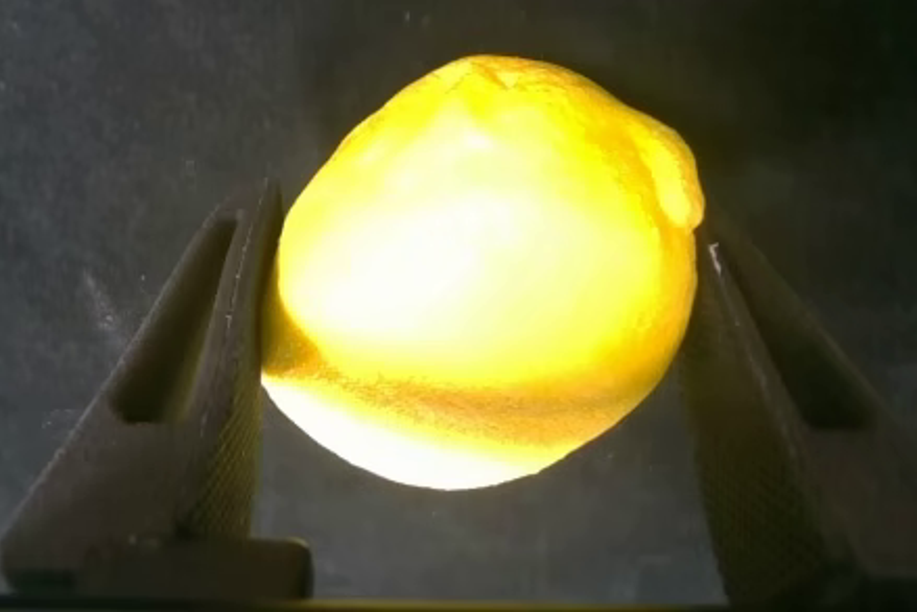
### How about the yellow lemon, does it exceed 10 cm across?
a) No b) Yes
a) No

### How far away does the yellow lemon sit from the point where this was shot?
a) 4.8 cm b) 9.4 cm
b) 9.4 cm

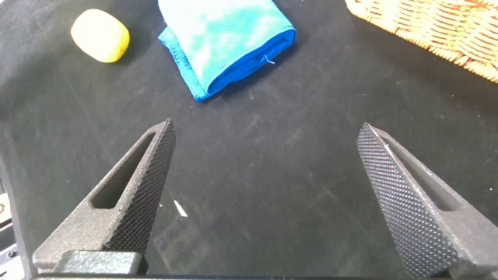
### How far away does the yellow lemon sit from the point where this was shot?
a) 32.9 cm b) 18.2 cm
a) 32.9 cm

